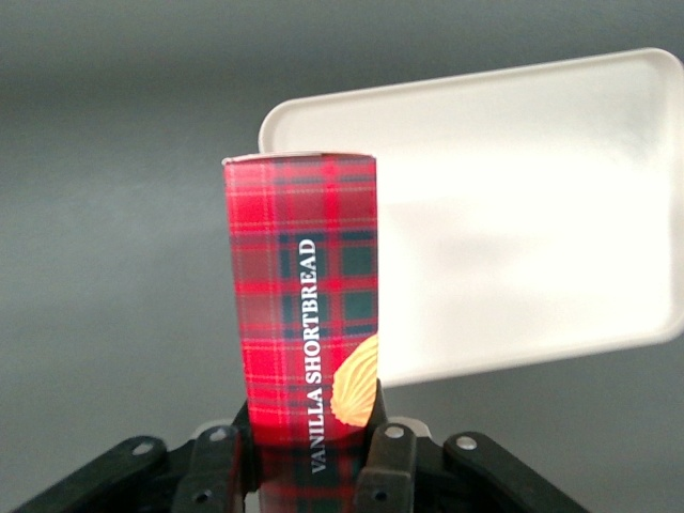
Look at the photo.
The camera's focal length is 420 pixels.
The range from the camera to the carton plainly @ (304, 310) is 4.6 inches.
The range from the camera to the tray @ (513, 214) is 15.0 inches.
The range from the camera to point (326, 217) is 4.4 inches.
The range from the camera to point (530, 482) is 3.7 inches.
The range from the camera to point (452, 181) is 14.8 inches.
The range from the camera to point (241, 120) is 14.2 inches.
